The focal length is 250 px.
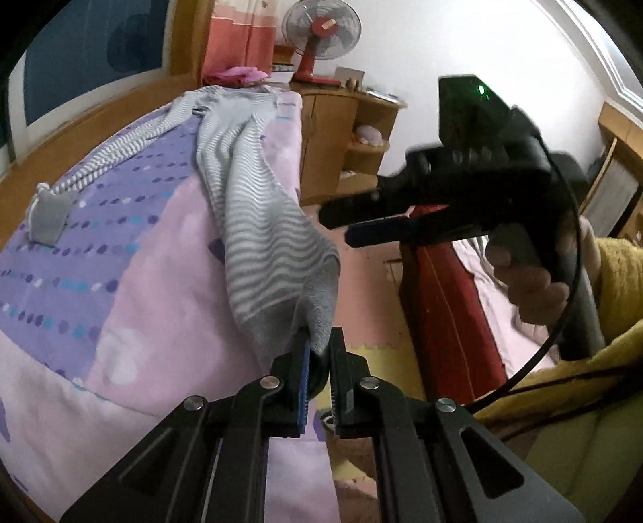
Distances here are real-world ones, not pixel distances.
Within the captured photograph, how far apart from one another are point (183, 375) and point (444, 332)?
81.6cm

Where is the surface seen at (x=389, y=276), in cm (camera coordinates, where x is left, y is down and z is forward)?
(-36.6, 2.5, 130.7)

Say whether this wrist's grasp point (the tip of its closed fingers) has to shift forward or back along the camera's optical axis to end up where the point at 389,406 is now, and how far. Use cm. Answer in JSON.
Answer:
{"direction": "back", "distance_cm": 6.7}

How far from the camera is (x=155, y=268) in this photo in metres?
0.16

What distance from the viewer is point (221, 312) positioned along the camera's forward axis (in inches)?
5.89

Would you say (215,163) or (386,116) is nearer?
(215,163)

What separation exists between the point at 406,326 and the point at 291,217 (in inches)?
41.15

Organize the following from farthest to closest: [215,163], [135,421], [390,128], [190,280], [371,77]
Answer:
[390,128] > [371,77] > [215,163] > [190,280] > [135,421]

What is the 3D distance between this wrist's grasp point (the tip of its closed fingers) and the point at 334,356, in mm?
36

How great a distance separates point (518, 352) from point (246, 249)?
0.75 meters

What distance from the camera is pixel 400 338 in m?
1.06

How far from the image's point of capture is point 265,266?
0.547 feet

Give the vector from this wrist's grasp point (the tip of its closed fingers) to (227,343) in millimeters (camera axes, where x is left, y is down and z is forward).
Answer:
(57, 9, 7)

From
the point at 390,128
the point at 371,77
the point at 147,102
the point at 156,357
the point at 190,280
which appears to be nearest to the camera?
the point at 156,357

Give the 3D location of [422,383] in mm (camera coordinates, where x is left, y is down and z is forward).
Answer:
(-413, 459, 888)

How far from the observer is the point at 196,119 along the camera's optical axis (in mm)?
390

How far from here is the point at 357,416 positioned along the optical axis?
66 mm

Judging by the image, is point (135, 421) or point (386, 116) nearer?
point (135, 421)

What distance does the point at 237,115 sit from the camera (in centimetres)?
41.3

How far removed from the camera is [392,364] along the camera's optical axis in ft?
3.16

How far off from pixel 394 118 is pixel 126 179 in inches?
67.18

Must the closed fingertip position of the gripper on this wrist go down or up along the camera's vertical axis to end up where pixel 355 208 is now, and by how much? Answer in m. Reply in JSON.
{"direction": "up", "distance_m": 0.071}

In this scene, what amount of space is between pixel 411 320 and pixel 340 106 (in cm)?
115.1

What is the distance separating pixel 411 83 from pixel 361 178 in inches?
34.21

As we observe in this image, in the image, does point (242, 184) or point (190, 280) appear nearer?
point (190, 280)

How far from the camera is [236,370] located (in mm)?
128

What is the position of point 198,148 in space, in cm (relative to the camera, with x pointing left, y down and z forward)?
(17.8, -17.7, 29.0)
